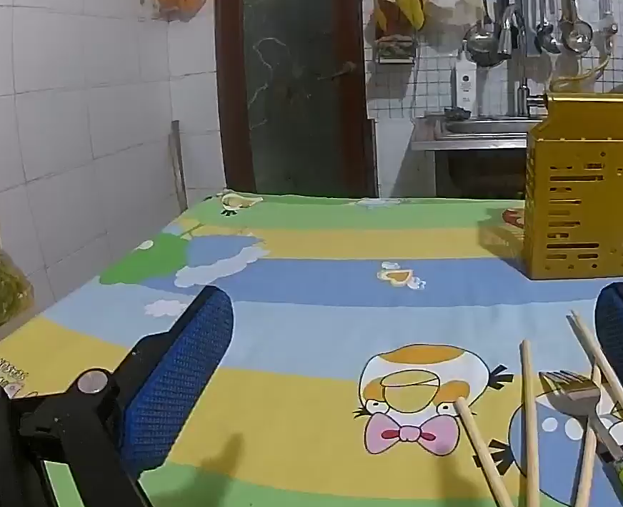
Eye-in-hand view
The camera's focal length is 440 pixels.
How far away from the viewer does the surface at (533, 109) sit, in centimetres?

Estimated at 138.0cm.

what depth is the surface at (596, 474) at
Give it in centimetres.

Roughly 16.8cm.

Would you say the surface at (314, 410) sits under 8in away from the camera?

No.

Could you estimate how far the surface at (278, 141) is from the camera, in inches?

Estimated at 70.3in.

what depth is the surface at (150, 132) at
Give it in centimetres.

The camera is 170.1cm from the surface at (150, 132).

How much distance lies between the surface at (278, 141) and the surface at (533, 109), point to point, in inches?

They're about 40.2in apart.

